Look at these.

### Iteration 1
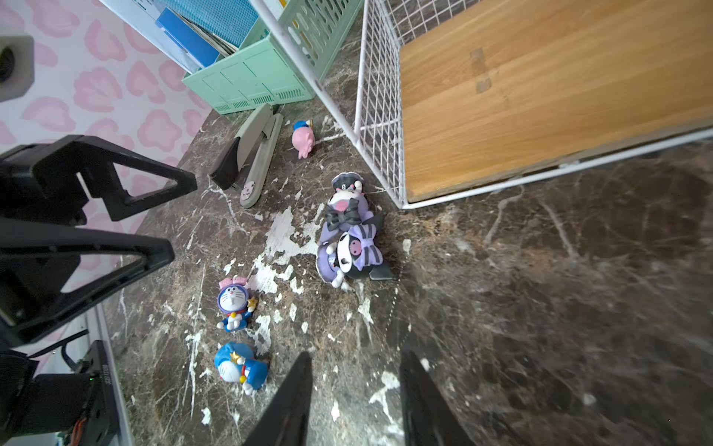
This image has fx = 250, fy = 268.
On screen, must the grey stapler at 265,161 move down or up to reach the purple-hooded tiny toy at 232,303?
down

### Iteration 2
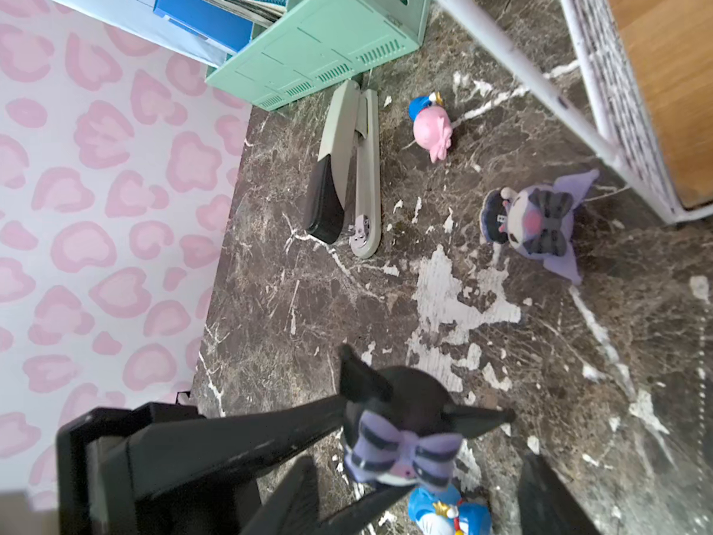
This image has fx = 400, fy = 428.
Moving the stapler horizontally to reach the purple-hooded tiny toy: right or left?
right
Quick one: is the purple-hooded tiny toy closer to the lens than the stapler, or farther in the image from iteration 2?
closer
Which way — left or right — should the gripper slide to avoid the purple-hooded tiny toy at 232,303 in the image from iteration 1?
right

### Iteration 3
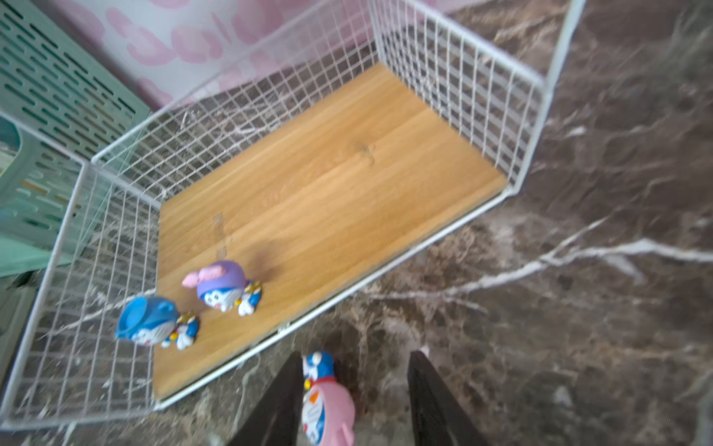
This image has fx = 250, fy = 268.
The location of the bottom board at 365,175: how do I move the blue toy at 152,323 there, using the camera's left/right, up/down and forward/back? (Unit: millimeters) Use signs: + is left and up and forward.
-140, 97, 48
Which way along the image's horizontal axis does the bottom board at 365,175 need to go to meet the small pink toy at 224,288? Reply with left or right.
left
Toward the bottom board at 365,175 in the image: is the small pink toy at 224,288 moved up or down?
up
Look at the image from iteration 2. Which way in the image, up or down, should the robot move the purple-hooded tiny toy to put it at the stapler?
up
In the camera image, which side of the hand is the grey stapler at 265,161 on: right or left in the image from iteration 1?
left
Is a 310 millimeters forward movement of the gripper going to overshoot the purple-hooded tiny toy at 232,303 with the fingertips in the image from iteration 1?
Yes.
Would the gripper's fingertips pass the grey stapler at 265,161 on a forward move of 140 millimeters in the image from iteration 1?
No.
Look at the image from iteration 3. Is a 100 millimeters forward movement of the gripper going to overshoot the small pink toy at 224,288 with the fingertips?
Yes.
